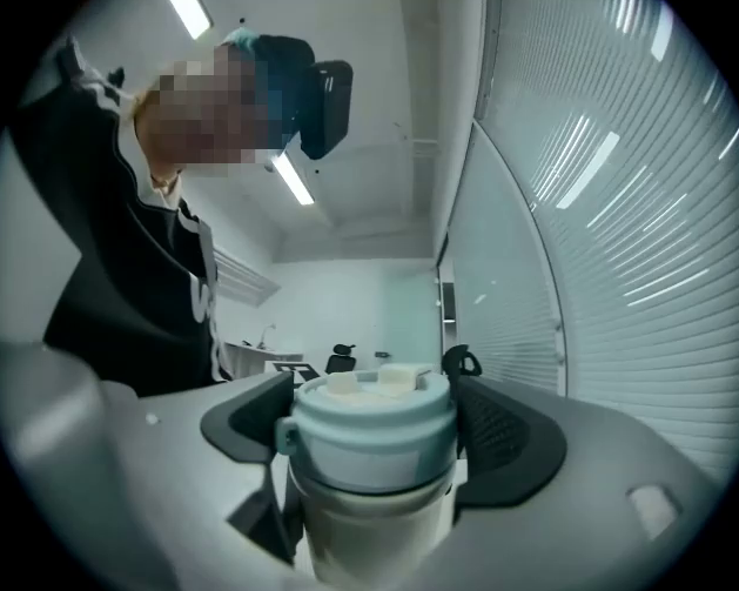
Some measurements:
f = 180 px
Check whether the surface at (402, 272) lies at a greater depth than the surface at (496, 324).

Yep

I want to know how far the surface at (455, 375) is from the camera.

Around 0.68 m

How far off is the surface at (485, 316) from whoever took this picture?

Around 0.91 m

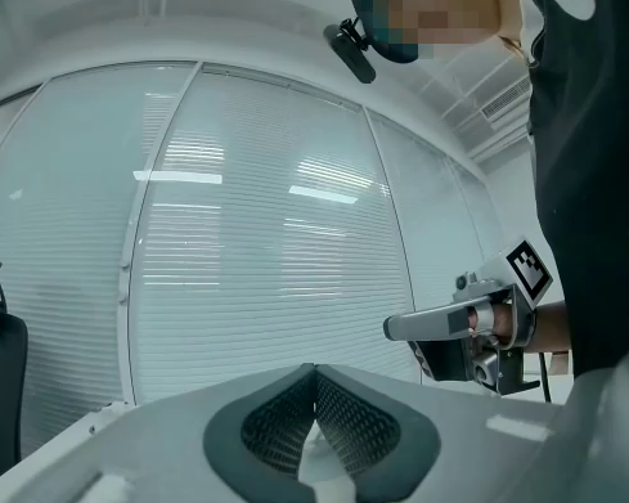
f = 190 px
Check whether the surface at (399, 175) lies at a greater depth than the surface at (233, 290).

Yep

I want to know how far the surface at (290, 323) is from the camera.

Around 0.59 m

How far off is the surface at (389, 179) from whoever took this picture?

Around 1.05 m

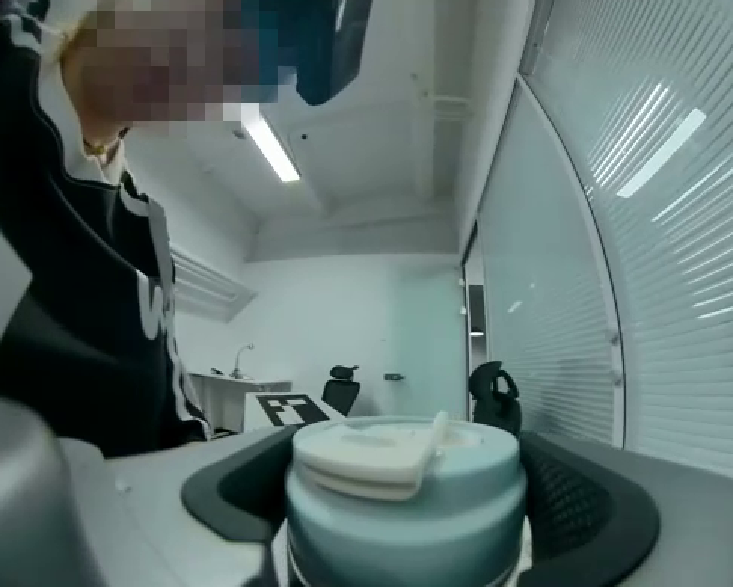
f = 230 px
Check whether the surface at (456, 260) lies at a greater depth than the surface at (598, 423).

Yep

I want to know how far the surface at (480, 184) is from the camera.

Around 1.50 m

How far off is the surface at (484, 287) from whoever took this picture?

Around 1.52 m

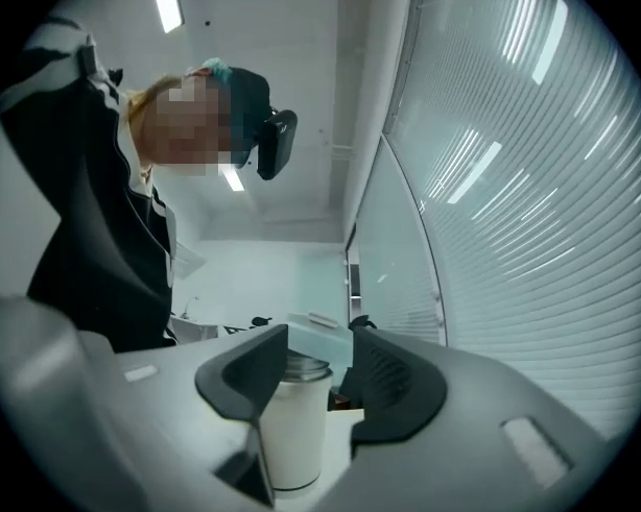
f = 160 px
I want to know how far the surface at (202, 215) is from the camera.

Around 2.92 m

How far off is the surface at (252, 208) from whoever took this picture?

Around 2.99 m

